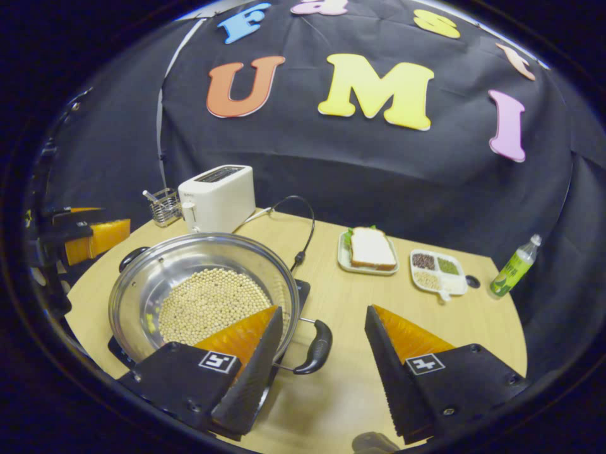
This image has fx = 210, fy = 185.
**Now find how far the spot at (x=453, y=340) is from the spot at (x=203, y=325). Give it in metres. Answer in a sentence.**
In the real scene, the spot at (x=203, y=325) and the spot at (x=453, y=340) are separated by 0.434 m, point to point.

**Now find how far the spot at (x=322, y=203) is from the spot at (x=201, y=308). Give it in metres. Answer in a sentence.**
In the real scene, the spot at (x=201, y=308) and the spot at (x=322, y=203) are separated by 0.545 m, point to point.

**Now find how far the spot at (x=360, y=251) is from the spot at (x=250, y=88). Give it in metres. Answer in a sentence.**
In the real scene, the spot at (x=250, y=88) and the spot at (x=360, y=251) are separated by 0.693 m, point to point.

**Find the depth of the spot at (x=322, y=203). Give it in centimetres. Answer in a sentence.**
The spot at (x=322, y=203) appears at a camera distance of 69.4 cm.

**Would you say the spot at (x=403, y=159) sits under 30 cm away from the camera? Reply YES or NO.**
NO

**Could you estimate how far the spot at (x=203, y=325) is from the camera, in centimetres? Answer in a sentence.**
The distance between the lens and the spot at (x=203, y=325) is 22.0 cm.

